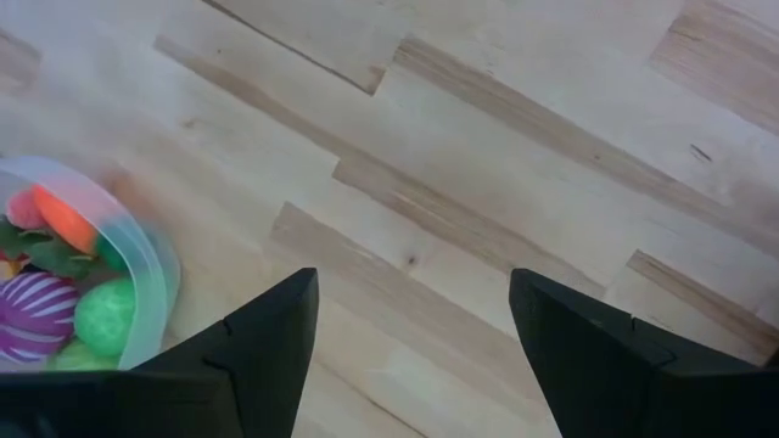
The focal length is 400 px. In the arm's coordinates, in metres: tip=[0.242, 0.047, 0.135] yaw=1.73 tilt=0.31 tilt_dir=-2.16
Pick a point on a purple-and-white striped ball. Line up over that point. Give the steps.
Purple-and-white striped ball: at (39, 297)
Where the gripper would land: (458, 213)
Gap right in the image: about -0.265 m
Gap up in the image: about -0.058 m
Image right, in the arm's axes = (cos(yaw), sin(yaw)) = (cos(1.73), sin(1.73)) = (-0.159, 0.987)
Image up, in the arm's axes = (-sin(yaw), cos(yaw)) = (-0.987, -0.159)
Move = gap right * image right + gap up * image up = -0.265 * (-0.159, 0.987) + (-0.058) * (-0.987, -0.159) = (0.099, -0.252) m
Goal = tip + move = (0.242, 0.047) + (0.099, -0.252) = (0.341, -0.205) m
Distance to move = sqrt(0.099^2 + (-0.252)^2) = 0.271 m
Lined up to begin with (within 0.02 m)? 0.271 >= 0.02, so no
